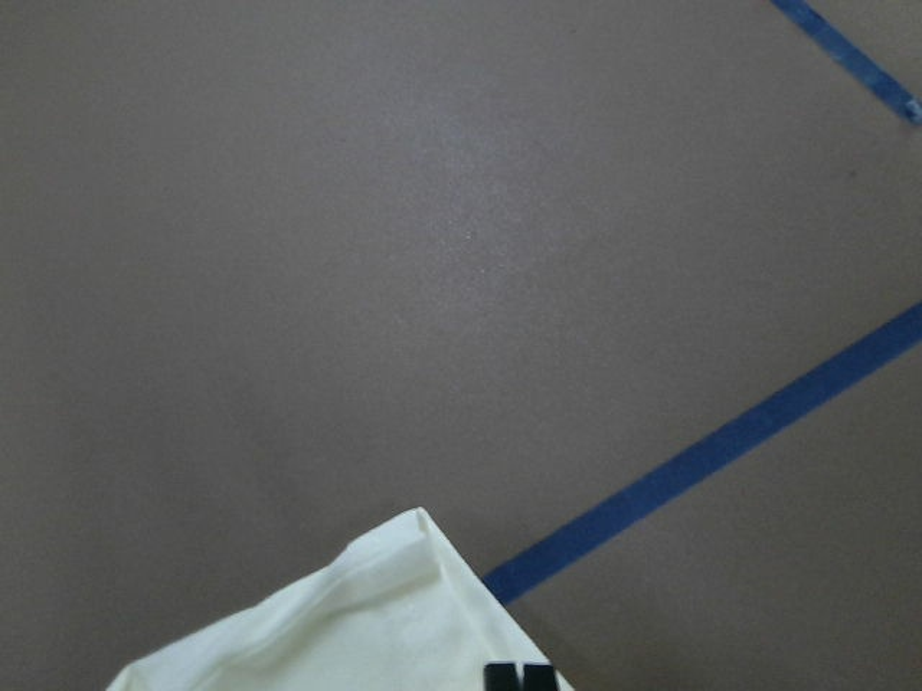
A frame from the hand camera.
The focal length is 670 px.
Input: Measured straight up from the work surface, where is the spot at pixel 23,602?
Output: 0 mm
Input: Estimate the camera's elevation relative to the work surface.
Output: 206 mm
